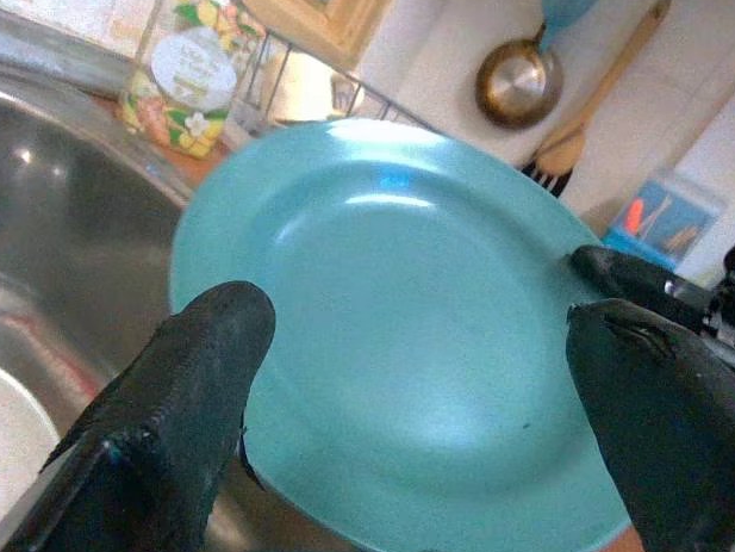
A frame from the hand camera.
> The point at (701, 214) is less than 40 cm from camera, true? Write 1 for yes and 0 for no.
0
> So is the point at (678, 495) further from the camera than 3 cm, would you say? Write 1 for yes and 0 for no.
1
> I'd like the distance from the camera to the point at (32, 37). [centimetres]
37.0 cm from the camera.
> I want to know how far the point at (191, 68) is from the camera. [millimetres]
368 mm.
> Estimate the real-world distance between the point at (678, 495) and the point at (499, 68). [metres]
That's roughly 0.806 m.
